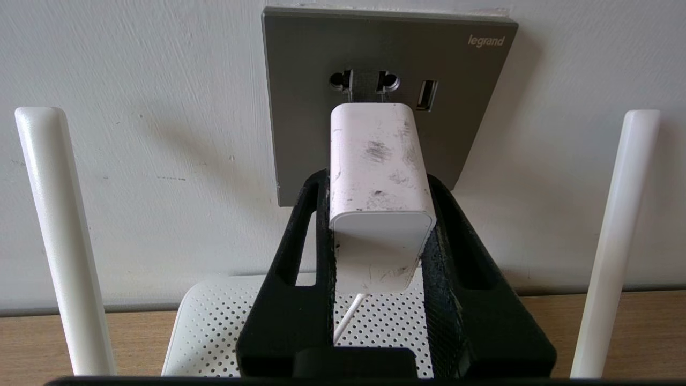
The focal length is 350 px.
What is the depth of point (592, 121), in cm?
16.0
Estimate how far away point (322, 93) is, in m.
0.131
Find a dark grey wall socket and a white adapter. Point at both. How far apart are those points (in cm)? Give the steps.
Dark grey wall socket: pixel (441, 51), depth ≈ 12.3 cm
White adapter: pixel (382, 215), depth ≈ 9.6 cm
Gap across the image ≈ 6.2 cm
Depth gap = 12.3 − 9.6 = 2.7 cm
Straight-line distance = √(gap across the image² + depth gap²) = √(6.2² + 2.7²) = 6.8 cm
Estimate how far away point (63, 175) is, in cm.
12.5
